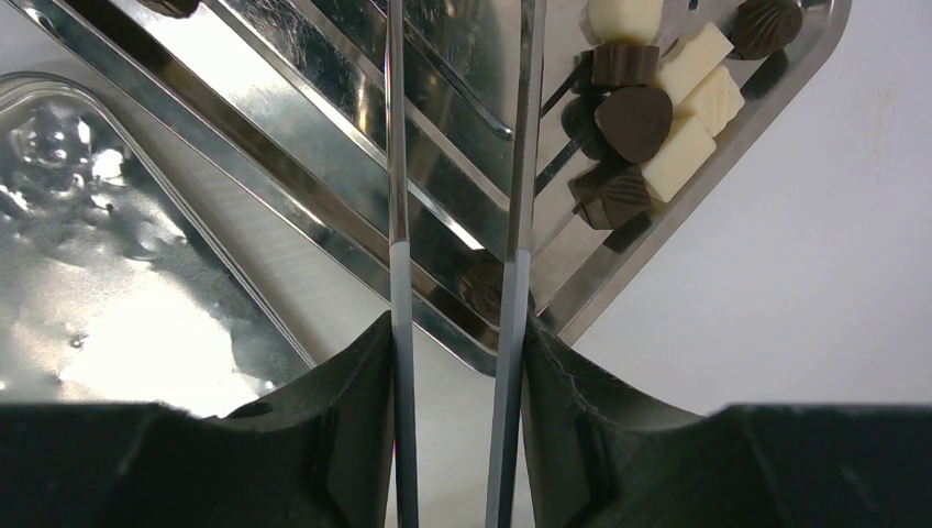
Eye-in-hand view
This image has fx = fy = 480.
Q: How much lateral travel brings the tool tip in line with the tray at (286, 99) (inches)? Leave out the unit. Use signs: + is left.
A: 2.6
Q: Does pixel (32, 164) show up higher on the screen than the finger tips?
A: yes
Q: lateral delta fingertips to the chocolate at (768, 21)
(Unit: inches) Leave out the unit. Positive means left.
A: -5.6
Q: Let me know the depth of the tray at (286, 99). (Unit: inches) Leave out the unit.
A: 7.0
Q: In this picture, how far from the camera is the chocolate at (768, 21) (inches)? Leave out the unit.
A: 8.5
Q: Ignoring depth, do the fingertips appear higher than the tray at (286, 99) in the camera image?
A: no
